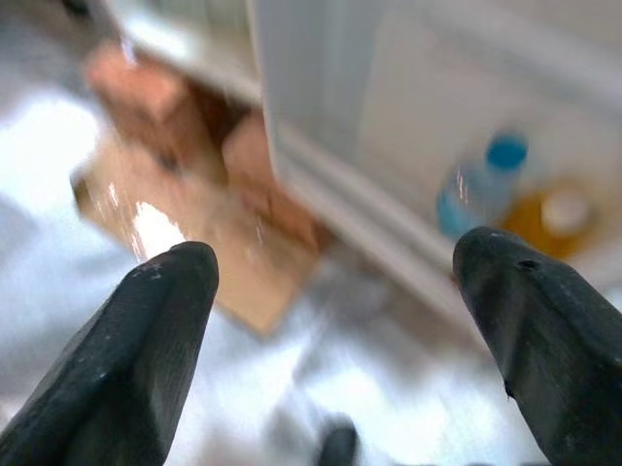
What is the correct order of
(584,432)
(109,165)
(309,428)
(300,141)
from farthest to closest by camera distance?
(109,165), (309,428), (300,141), (584,432)

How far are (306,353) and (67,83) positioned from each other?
0.915 m

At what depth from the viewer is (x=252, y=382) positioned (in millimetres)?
728

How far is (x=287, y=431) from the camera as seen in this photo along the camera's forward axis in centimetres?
69.3

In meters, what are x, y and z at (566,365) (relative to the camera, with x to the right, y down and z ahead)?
(0.040, 0.021, 0.062)

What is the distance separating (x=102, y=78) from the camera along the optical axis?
2.605 feet

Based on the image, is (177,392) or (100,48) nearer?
(177,392)

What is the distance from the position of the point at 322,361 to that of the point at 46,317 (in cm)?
56.1

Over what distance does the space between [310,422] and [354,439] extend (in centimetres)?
7.9

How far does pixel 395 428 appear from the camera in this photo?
684 millimetres

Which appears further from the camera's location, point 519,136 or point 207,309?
point 519,136

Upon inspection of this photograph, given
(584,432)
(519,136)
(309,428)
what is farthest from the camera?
(309,428)

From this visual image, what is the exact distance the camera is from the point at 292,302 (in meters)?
0.779

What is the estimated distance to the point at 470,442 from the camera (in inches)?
26.39

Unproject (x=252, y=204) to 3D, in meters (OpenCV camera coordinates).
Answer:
(-0.125, -0.059, 0.816)

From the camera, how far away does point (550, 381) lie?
67 mm

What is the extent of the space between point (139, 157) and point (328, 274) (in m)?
0.520

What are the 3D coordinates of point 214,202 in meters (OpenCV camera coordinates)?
(-0.219, -0.069, 0.884)

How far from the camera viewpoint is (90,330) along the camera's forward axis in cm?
6.2

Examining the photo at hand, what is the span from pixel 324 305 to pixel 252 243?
0.202 metres

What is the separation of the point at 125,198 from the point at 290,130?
0.592 m

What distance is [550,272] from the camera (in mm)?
71
